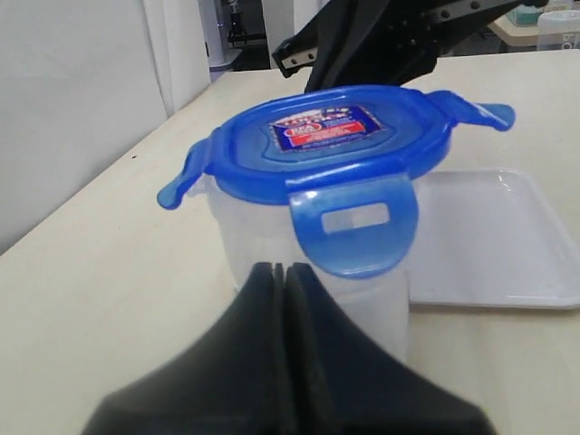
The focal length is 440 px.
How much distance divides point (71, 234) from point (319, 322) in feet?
1.41

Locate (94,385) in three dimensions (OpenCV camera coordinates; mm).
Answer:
(-122, 119, 285)

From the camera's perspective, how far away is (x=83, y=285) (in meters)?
0.38

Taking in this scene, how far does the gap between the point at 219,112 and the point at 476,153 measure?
400 millimetres

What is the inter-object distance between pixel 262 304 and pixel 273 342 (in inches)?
0.72

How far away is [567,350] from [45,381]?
1.068 feet

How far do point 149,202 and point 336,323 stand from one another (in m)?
0.43

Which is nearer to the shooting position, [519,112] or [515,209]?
[515,209]

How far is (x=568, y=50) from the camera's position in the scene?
763 mm

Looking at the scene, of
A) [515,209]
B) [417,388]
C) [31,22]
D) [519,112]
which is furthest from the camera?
[519,112]

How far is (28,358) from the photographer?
0.31 metres

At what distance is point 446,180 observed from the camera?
1.451 ft

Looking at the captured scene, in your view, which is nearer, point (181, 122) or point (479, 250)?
point (479, 250)

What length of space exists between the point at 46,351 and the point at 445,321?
0.28 metres

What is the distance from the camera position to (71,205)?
504 millimetres

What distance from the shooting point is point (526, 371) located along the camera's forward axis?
25.7 centimetres

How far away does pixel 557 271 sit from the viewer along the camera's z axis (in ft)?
1.05

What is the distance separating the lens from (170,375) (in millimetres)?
64

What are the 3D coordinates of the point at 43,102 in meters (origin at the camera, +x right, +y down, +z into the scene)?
(-0.269, -0.104, 0.496)

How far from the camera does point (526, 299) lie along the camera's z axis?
0.988ft

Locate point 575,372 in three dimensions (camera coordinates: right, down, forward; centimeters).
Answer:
(16.3, 9.9, 25.4)

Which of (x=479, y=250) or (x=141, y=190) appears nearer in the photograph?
(x=479, y=250)

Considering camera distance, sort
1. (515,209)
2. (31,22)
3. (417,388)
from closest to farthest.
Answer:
1. (417,388)
2. (515,209)
3. (31,22)
